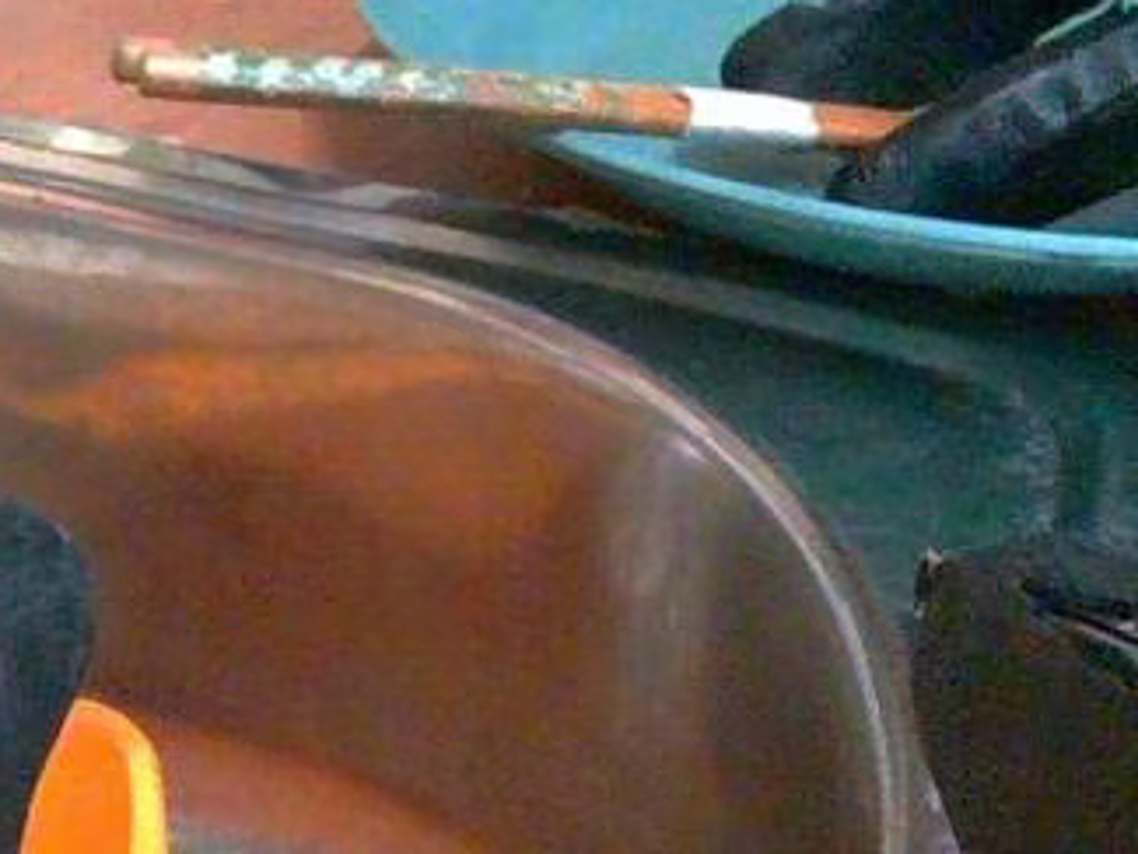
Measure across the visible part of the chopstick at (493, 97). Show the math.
True span ~ 12.3 cm
Edge pixels: (113, 65), (891, 131)
Span in the image = sqrt((891 - 113)**2 + (131 - 65)**2) = 781 px
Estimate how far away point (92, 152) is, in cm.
29.7
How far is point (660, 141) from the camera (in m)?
0.23
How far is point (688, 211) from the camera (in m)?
0.22
